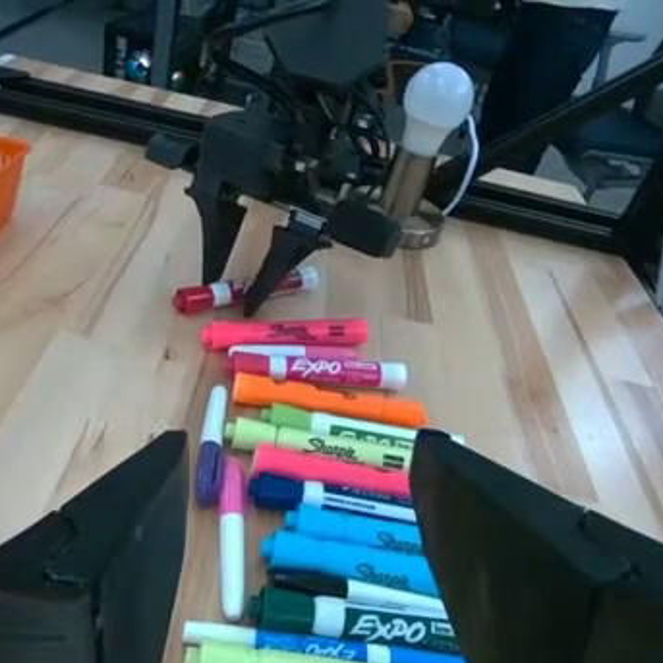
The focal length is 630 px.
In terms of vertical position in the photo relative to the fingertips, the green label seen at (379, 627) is further down.
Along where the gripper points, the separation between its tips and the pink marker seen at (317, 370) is 27.6cm.
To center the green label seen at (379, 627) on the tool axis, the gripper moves 4.7cm right and 15.0cm down.
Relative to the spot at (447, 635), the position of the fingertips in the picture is higher.
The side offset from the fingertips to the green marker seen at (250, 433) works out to 1.0cm left.
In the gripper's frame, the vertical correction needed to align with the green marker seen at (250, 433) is 10.7cm down.
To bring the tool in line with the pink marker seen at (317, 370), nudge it right.
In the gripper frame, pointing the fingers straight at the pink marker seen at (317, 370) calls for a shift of 3.3cm right and 9.1cm down.
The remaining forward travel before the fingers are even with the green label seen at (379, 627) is 11.9cm.
